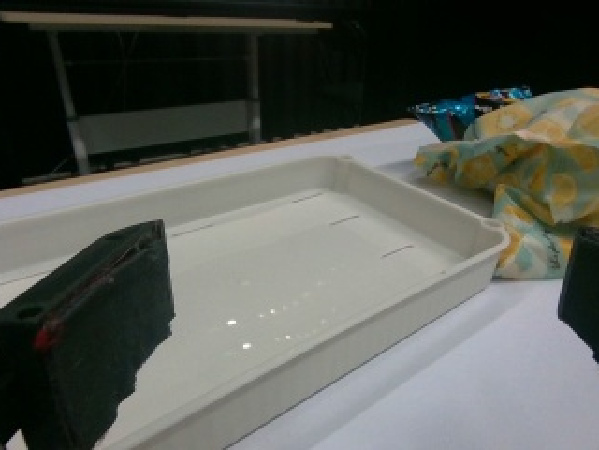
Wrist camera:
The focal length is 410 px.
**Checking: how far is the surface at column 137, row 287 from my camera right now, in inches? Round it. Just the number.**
3

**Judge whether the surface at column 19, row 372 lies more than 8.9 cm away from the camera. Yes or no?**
no

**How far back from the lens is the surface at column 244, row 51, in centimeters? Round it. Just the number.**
189

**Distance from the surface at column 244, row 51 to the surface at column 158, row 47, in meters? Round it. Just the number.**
0.37

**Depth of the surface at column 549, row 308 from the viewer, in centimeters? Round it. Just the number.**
26

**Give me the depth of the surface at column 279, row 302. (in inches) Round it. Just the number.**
10

